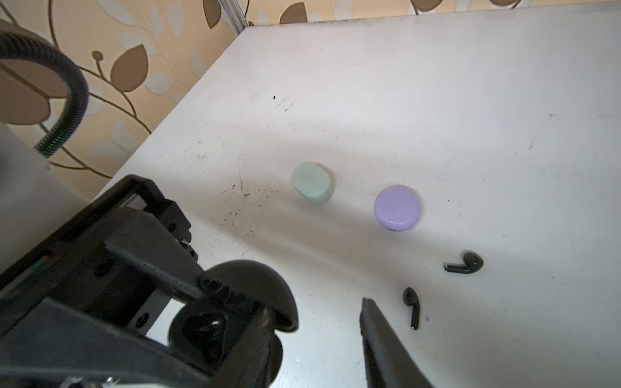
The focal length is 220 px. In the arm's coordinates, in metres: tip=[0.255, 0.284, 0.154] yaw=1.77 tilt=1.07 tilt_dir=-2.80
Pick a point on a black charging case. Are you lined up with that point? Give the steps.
Black charging case: pixel (248, 289)
Going straight down, the gripper lands at: (356, 328)
Gap right in the image ≈ -0.025 m
Gap up in the image ≈ 0.008 m
Image right, in the arm's axes = (cos(yaw), sin(yaw)) = (cos(1.77), sin(1.77)) = (-0.198, 0.980)
Image up, in the arm's axes = (-sin(yaw), cos(yaw)) = (-0.980, -0.198)
Move = gap right × image right + gap up × image up = -0.025 × (-0.198, 0.980) + 0.008 × (-0.980, -0.198) = (-0.003, -0.026) m
New position = tip + move = (0.255, 0.284) + (-0.003, -0.026) = (0.252, 0.258) m
Distance to move = √((-0.003)² + (-0.026)²) = 0.026 m
Lined up (within 0.02 m)? 0.026 ≥ 0.02, so no
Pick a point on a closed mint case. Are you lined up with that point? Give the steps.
Closed mint case: pixel (312, 187)
Going straight down, the gripper lands at: (356, 328)
Gap right in the image ≈ -0.035 m
Gap up in the image ≈ 0.143 m
Image right, in the arm's axes = (cos(yaw), sin(yaw)) = (cos(1.77), sin(1.77)) = (-0.198, 0.980)
Image up, in the arm's axes = (-sin(yaw), cos(yaw)) = (-0.980, -0.198)
Move = gap right × image right + gap up × image up = -0.035 × (-0.198, 0.980) + 0.143 × (-0.980, -0.198) = (-0.133, -0.063) m
New position = tip + move = (0.255, 0.284) + (-0.133, -0.063) = (0.122, 0.221) m
Distance to move = √((-0.133)² + (-0.063)²) = 0.147 m
Lined up (within 0.02 m)? 0.147 ≥ 0.02, so no
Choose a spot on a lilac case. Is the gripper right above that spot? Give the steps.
Lilac case: pixel (397, 209)
Going straight down, the gripper lands at: (356, 328)
Gap right in the image ≈ 0.058 m
Gap up in the image ≈ 0.102 m
Image right, in the arm's axes = (cos(yaw), sin(yaw)) = (cos(1.77), sin(1.77)) = (-0.198, 0.980)
Image up, in the arm's axes = (-sin(yaw), cos(yaw)) = (-0.980, -0.198)
Move = gap right × image right + gap up × image up = 0.058 × (-0.198, 0.980) + 0.102 × (-0.980, -0.198) = (-0.111, 0.037) m
New position = tip + move = (0.255, 0.284) + (-0.111, 0.037) = (0.144, 0.321) m
Distance to move = √((-0.111)² + 0.037²) = 0.117 m
Lined up (within 0.02 m)? 0.117 ≥ 0.02, so no
